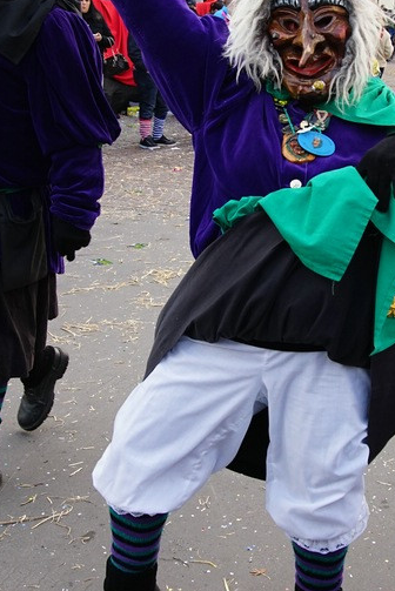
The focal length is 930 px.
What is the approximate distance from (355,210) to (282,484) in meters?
0.72

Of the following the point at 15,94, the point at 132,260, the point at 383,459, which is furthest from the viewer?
the point at 132,260

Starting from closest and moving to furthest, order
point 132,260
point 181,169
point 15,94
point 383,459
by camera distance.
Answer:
point 15,94, point 383,459, point 132,260, point 181,169

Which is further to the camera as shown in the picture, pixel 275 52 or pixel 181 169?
pixel 181 169

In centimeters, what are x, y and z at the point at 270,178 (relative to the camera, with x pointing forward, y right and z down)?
(229, 18, -29)

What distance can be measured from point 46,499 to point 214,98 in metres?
1.70

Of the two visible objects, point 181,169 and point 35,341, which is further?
point 181,169

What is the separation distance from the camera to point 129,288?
580 cm

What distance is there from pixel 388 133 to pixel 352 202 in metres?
0.27

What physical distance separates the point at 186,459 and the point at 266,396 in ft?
0.83

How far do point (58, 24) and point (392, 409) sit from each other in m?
1.68

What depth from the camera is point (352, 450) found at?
227 centimetres

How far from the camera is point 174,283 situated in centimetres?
584

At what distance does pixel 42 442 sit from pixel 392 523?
4.71 ft

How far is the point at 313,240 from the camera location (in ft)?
7.08

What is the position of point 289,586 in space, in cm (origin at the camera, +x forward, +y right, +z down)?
(292, 29, 89)

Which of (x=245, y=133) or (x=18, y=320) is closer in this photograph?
(x=245, y=133)

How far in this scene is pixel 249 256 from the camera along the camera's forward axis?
227cm

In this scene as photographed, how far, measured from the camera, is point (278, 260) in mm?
2242

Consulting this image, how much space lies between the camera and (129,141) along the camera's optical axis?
11184 millimetres

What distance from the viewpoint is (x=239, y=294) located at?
2.24 metres

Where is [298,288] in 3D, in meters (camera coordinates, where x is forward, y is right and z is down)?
(2.22, 0.24, -0.02)

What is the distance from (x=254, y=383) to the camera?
230 cm
